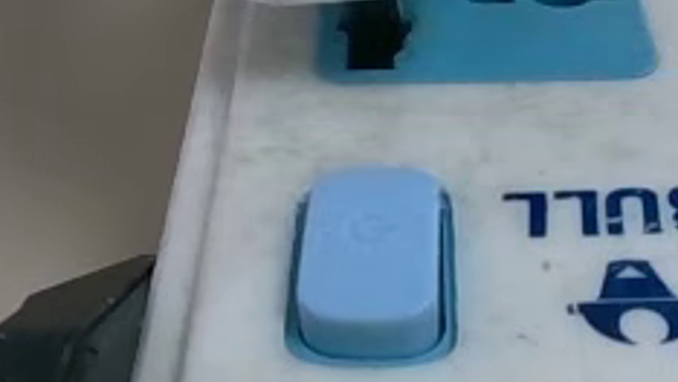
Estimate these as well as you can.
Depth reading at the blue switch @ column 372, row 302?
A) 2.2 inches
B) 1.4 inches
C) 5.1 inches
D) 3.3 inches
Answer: D
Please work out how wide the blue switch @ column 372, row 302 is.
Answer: 0.5 inches
